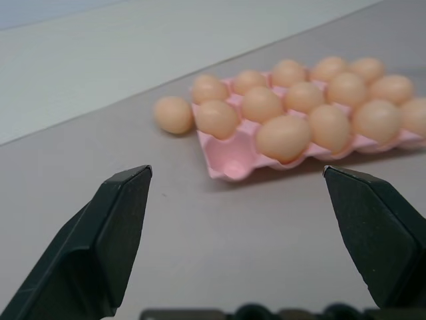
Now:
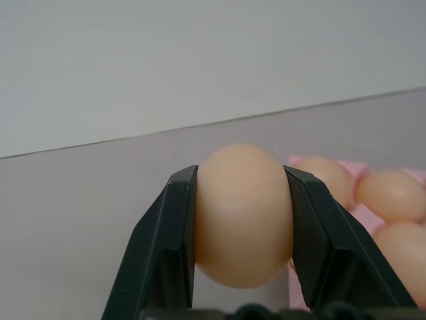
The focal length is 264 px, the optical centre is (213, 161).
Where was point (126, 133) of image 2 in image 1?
[73, 109]
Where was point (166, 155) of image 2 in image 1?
[107, 112]
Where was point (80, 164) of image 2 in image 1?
[47, 135]
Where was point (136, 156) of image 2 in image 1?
[85, 119]
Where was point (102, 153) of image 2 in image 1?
[60, 124]
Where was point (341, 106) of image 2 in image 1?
[220, 54]
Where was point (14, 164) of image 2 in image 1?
out of view
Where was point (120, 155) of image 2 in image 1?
[74, 122]
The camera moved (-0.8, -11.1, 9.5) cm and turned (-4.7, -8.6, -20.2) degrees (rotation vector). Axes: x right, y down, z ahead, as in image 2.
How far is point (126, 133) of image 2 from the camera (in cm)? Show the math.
Match in image 1: (73, 109)
Lens distortion: small
Corrected for the turn = (73, 109) rotated by (4.7, 8.6, 20.2) degrees = (145, 53)
Parallax in y = 53 − 133 = -80 px
Pixels from centre = 53 − 161 = -108 px
Depth = (focal length × move down − pixels from centre × move ahead) ÷ parallax = (264 × (-11.1) − (-108) × 9.5) ÷ (-80) = (-2930.4 − (-1026)) ÷ (-80) = -1904.4 ÷ (-80) = 23.8 cm
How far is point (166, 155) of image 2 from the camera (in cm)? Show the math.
Match in image 1: (107, 112)
Lens distortion: small
Corrected for the turn = (107, 112) rotated by (4.7, 8.6, 20.2) degrees = (174, 66)
Parallax in y = 66 − 155 = -89 px
Pixels from centre = 66 − 161 = -95 px
Depth = (focal length × move down − pixels from centre × move ahead) ÷ parallax = (264 × (-11.1) − (-95) × 9.5) ÷ (-89) = (-2930.4 − (-902.5)) ÷ (-89) = -2027.9 ÷ (-89) = 22.8 cm
